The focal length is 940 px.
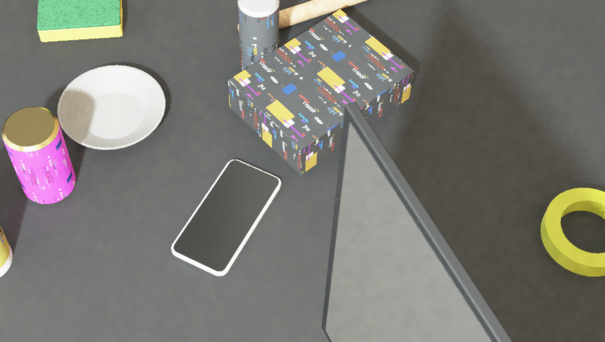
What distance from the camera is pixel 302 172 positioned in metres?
1.212

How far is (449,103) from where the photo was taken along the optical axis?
128.6cm

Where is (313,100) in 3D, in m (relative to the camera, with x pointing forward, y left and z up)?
(1.208, -0.014, 0.091)

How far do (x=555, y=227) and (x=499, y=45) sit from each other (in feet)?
1.051

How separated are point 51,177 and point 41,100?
18.0cm

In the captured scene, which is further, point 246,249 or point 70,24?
point 70,24

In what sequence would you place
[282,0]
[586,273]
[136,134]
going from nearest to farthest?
[586,273], [136,134], [282,0]

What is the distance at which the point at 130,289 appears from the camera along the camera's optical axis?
1.115 m

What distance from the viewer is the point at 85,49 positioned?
1323mm

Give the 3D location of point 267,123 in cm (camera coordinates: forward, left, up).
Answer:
(120.1, 4.4, 6.1)

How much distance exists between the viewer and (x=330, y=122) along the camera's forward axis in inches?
46.81

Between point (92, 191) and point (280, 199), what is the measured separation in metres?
0.239

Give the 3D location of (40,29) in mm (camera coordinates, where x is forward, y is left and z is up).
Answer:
(1305, 365, 197)

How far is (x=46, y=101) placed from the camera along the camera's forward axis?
126.9cm

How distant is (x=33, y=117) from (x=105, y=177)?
0.455ft

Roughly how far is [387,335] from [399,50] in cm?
66.8

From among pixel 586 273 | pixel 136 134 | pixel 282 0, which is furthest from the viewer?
pixel 282 0

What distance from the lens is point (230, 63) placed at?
4.318ft

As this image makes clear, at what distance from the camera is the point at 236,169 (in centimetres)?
120.5

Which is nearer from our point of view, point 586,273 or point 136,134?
point 586,273

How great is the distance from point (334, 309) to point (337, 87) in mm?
423

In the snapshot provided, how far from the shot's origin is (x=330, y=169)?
122.0 cm
